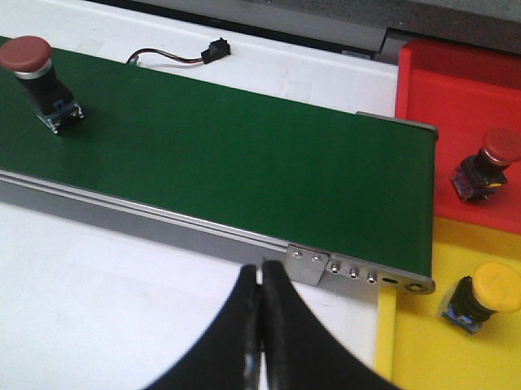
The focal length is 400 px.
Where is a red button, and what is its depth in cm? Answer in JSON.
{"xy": [24, 53], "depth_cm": 29.3}
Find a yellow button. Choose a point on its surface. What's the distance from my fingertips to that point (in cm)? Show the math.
Where the fingertips would meet: pixel (268, 295), depth ≈ 11.7 cm
Yellow button: pixel (496, 282), depth ≈ 29.5 cm
Forward = object depth − fingertip depth = 29.5 − 11.7 = 17.8 cm
Right of the fingertips ≈ 17.1 cm
Down from the fingertips ≈ 3.9 cm
Straight-line distance = √(forward² + right² + down²) = √(17.8² + 17.1² + 3.9²) = 25.0 cm
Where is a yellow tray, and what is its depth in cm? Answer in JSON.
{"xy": [429, 353], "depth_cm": 33.6}
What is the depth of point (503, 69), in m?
0.499
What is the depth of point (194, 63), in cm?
51.4
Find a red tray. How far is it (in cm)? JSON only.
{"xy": [461, 89], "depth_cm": 51.2}
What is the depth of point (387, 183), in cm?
34.6
